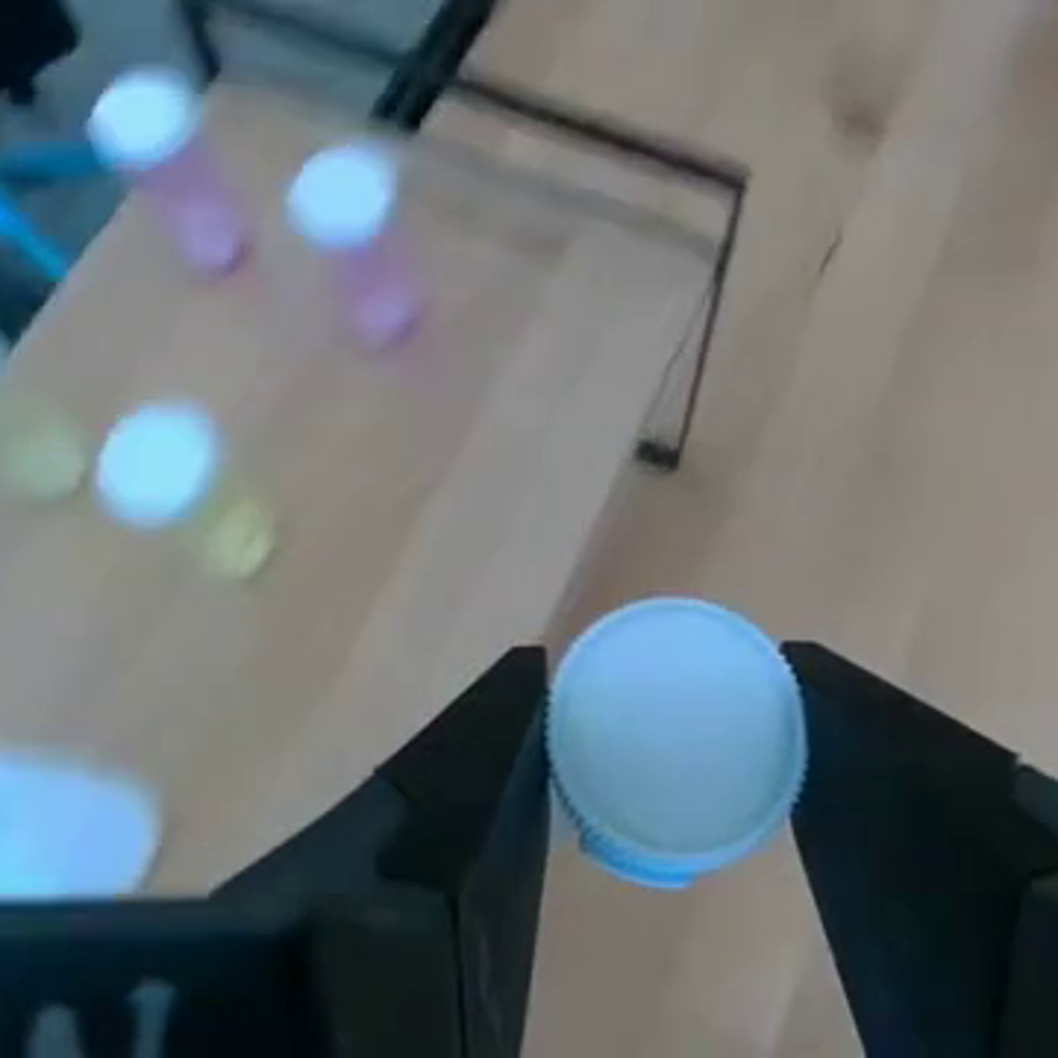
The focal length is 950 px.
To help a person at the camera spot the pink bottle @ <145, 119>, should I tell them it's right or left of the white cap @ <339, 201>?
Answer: left
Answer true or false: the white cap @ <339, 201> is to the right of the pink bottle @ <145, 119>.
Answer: true
